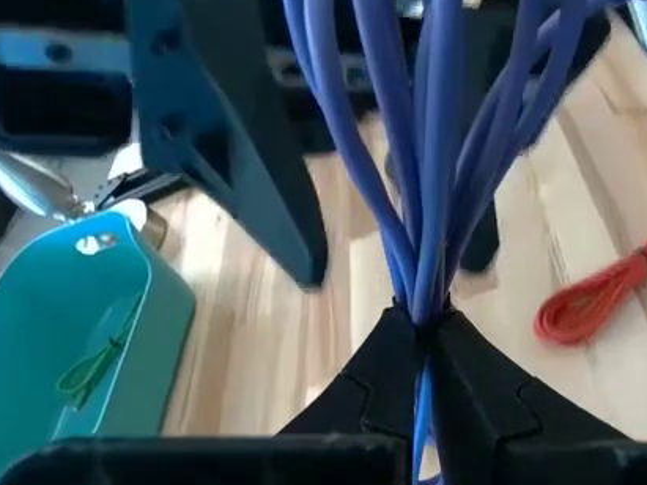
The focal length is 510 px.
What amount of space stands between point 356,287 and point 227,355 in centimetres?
14.6

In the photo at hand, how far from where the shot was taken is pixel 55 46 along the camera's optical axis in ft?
0.46

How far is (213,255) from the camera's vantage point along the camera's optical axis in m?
0.62

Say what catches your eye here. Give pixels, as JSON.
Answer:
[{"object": "cable", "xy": [403, 155]}]

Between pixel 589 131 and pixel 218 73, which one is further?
pixel 589 131

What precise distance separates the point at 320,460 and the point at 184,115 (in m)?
0.12

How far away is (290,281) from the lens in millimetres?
525

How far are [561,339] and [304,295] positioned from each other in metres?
0.25

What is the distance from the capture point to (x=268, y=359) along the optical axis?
18.77 inches

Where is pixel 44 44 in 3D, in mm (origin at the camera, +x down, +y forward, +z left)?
(-51, 140, 72)

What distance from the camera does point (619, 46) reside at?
0.48 m

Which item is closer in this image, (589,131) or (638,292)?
(638,292)

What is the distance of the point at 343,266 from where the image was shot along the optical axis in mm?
497

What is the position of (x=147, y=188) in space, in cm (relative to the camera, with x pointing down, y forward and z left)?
(-7.9, 78.3, 25.7)

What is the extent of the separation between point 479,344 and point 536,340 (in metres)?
0.30

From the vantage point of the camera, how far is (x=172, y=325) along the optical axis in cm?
53.3

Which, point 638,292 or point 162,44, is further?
point 638,292

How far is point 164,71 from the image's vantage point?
135mm
